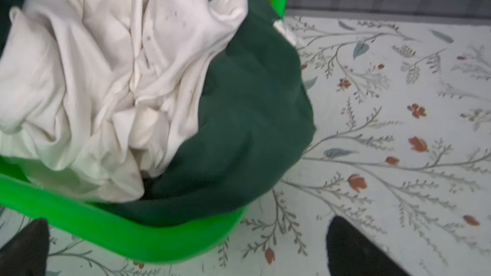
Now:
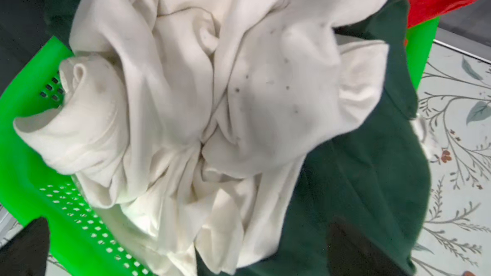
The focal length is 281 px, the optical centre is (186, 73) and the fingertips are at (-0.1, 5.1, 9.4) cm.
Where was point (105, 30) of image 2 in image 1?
[37, 7]
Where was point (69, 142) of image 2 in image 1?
[12, 86]
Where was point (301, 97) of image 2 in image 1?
[185, 15]
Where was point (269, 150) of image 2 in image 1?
[172, 56]
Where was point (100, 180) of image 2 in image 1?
[44, 123]
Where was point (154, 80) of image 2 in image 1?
[80, 34]
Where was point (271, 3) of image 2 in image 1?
out of view
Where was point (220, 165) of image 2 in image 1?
[145, 90]
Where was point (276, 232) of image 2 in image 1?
[193, 116]
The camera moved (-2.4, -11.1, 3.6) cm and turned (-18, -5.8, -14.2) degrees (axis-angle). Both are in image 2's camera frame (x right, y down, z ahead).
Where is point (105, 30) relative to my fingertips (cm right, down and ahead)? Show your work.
Same point in image 1: (37, 7)
Lens distortion: small
Corrected for the turn = (37, 7) rotated by (18, 5.8, 14.2) degrees = (86, -128)
Shift in y = -128 − 30 = -158 px
Pixels from centre = -128 − 73 = -201 px
Depth = (focal length × move down − pixels from centre × move ahead) ÷ shift = (281 × (-11.1) − (-201) × 3.6) ÷ (-158) = (-3119.1 − (-723.6)) ÷ (-158) = -2395.5 ÷ (-158) = 15.2 cm
Right of the camera = (x − centre x) × depth ÷ focal length = (105 − 186) × 15.2 ÷ 281 = -4.4 cm
Down from the camera = (y − centre y) × depth ÷ focal length = (30 − 73) × 15.2 ÷ 281 = -2.3 cm
Offset = (right, down, depth) − fingertips = (-4.4, -2.3, 15.2) − (-0.1, 5.1, 9.4) = (-4.3, -7.4, 5.8) cm
Is that point where the fingertips would close? no
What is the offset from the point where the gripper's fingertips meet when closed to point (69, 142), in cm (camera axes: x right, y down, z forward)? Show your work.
Same point in image 1: (12, 86)
Lens distortion: small
Corrected for the turn = (12, 86) rotated by (18, 5.8, 14.2) degrees = (53, -42)
Shift in y = -42 − 142 = -184 px
Pixels from centre = -42 − 73 = -115 px
Depth = (focal length × move down − pixels from centre × move ahead) ÷ shift = (281 × (-11.1) − (-115) × 3.6) ÷ (-184) = (-3119.1 − (-414)) ÷ (-184) = -2705.1 ÷ (-184) = 14.7 cm
Right of the camera ≈ -6.1 cm
Down from the camera ≈ 3.4 cm
Offset = (right, down, depth) − fingertips = (-6.1, 3.4, 14.7) − (-0.1, 5.1, 9.4) = (-6.0, -1.7, 5.3) cm
Is that point where the fingertips would close? no
